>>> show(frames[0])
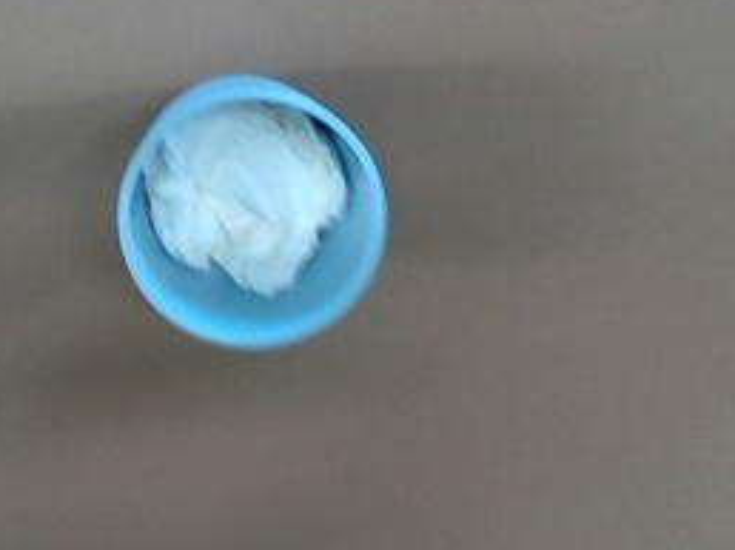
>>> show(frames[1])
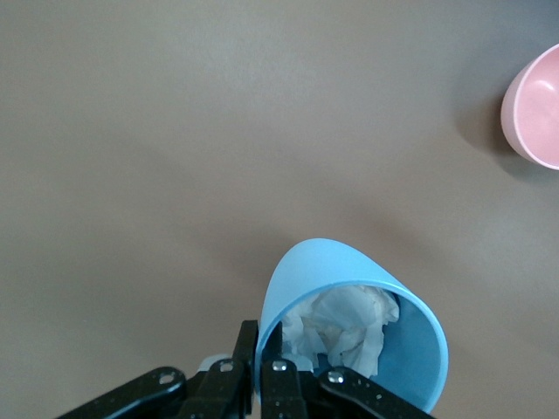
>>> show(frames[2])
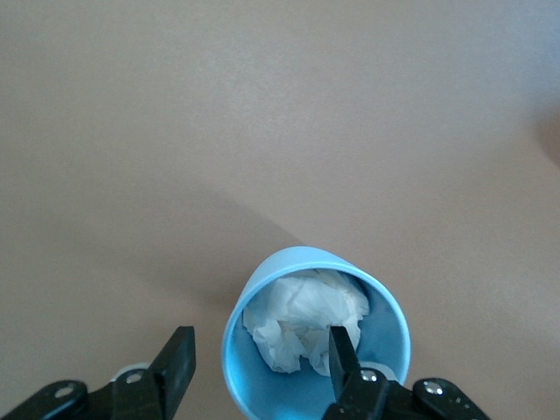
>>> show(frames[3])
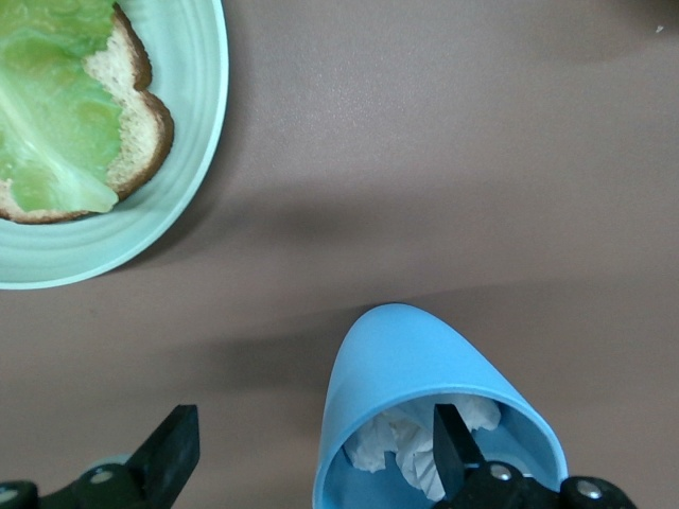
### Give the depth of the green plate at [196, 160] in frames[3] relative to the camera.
17.6 cm.

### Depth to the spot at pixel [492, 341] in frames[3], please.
22.5 cm.

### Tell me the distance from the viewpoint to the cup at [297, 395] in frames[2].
17.3 cm.

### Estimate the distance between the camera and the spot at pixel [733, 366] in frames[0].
48.4 cm.

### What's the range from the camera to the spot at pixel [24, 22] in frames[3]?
15.5 cm.

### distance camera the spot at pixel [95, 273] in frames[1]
42.0 cm.

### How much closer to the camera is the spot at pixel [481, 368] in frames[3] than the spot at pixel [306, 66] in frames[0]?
27.2 cm.

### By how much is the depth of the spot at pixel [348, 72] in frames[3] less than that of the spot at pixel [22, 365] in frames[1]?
24.7 cm.

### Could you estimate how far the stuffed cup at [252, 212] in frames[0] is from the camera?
37.4 cm.

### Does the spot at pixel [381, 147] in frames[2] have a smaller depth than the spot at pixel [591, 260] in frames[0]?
Yes.

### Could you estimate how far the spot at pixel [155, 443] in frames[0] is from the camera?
45.1 cm.

